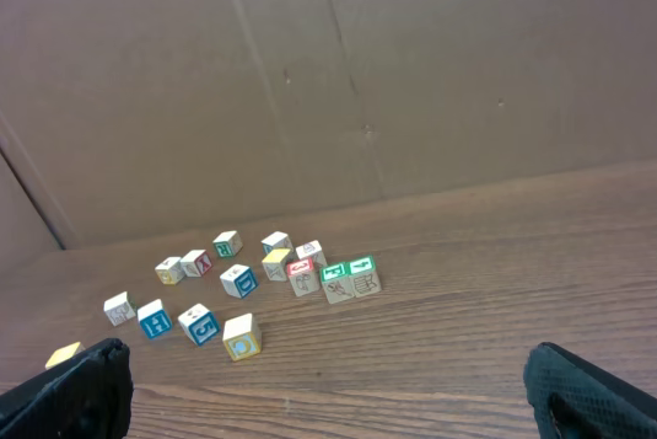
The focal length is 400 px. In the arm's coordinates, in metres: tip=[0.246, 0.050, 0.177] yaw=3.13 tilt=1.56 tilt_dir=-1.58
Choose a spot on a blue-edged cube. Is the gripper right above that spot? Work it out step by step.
Blue-edged cube: at (198, 322)
Where the gripper would land: below the image
Offset right in the image ~ -0.213 m
Offset up in the image ~ 0.276 m
Image right, in the arm's axes = (cos(yaw), sin(yaw)) = (cos(3.13), sin(3.13)) = (-1.000, 0.012)
Image up, in the arm's axes = (-sin(yaw), cos(yaw)) = (-0.012, -1.000)
Move = offset right * image right + offset up * image up = -0.213 * (-1.000, 0.012) + 0.276 * (-0.012, -1.000) = (0.210, -0.279) m
Target = tip + move = (0.246, 0.050) + (0.210, -0.279) = (0.456, -0.229) m
Distance to move = sqrt(0.210**2 + (-0.279)**2) = 0.349 m
Lined up (within 0.02 m)? 0.349 >= 0.02, so no
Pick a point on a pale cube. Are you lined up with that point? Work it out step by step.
Pale cube: at (241, 336)
Where the gripper would land: below the image
Offset right in the image ~ -0.150 m
Offset up in the image ~ 0.232 m
Image right, in the arm's axes = (cos(yaw), sin(yaw)) = (cos(3.13), sin(3.13)) = (-1.000, 0.012)
Image up, in the arm's axes = (-sin(yaw), cos(yaw)) = (-0.012, -1.000)
Move = offset right * image right + offset up * image up = -0.150 * (-1.000, 0.012) + 0.232 * (-0.012, -1.000) = (0.147, -0.234) m
Target = tip + move = (0.246, 0.050) + (0.147, -0.234) = (0.393, -0.184) m
Distance to move = sqrt(0.147**2 + (-0.234)**2) = 0.276 m
Lined up (within 0.02 m)? 0.276 >= 0.02, so no
